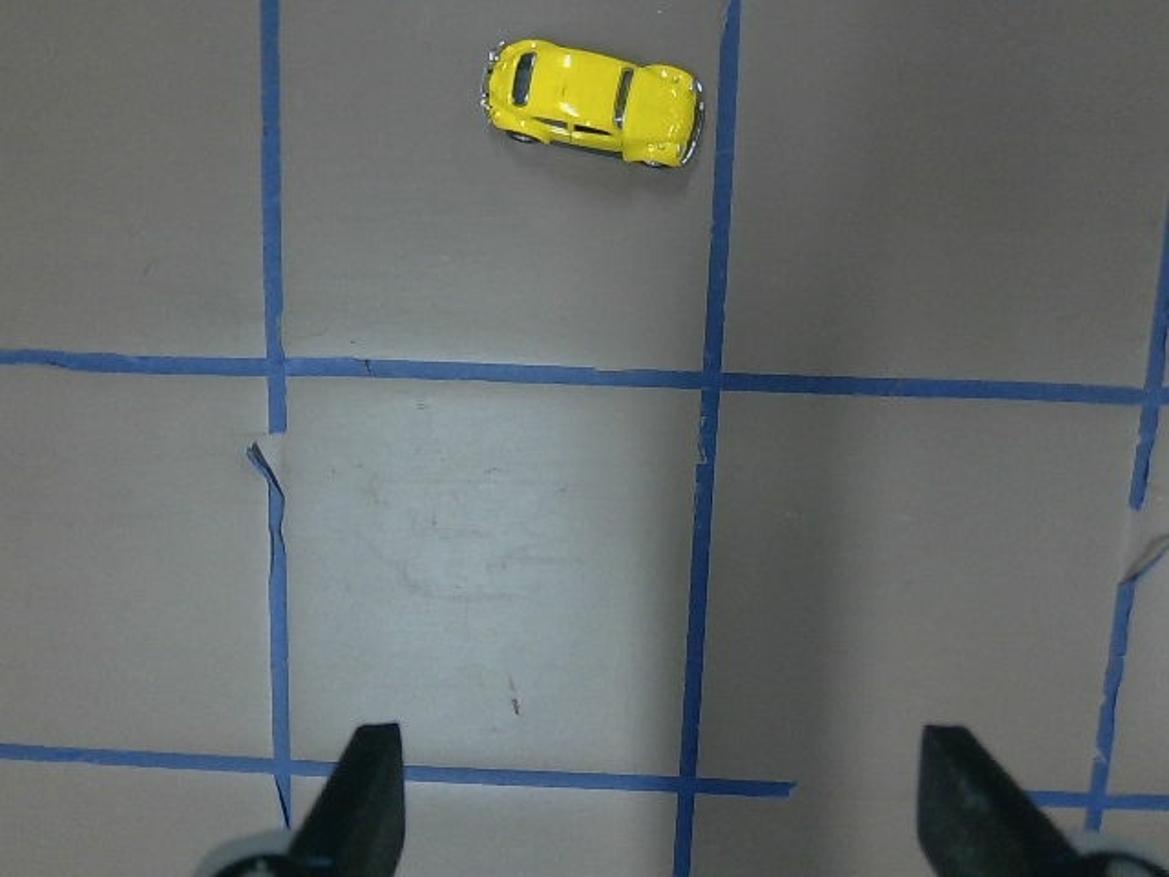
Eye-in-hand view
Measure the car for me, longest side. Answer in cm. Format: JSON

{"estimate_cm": 11.5}

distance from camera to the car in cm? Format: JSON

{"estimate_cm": 42.2}

